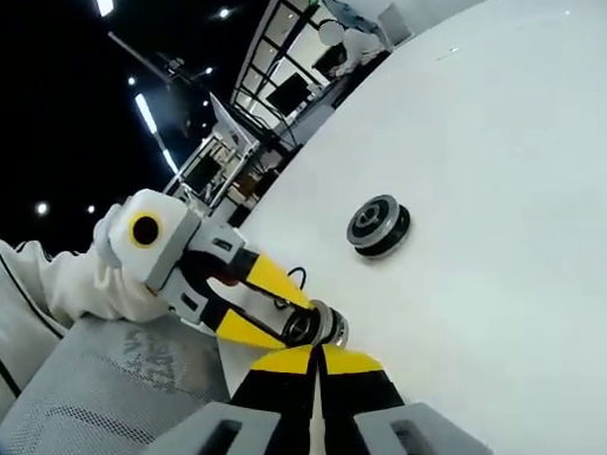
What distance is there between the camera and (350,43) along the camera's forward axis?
1672mm

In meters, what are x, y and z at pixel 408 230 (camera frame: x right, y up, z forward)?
(0.066, -0.002, 0.148)

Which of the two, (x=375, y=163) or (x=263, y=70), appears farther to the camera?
(x=263, y=70)

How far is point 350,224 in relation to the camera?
0.174m

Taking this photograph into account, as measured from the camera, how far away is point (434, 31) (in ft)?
1.851

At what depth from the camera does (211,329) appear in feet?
0.495

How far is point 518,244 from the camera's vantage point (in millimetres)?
78

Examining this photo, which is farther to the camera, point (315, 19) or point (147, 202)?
point (315, 19)

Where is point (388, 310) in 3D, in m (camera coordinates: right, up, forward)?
(0.044, -0.044, 0.120)

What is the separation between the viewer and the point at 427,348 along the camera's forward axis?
88 mm

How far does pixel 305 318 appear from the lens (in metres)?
0.139

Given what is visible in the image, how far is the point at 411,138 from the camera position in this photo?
8.74 inches

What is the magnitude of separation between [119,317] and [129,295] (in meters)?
0.049

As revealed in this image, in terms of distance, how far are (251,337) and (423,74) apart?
0.442 metres

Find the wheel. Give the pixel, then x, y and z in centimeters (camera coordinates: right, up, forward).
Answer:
(325, 324), at (1.2, -5.2, 12.7)

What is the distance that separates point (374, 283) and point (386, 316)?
27 millimetres

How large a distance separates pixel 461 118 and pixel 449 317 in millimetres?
174

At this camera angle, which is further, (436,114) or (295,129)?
(295,129)
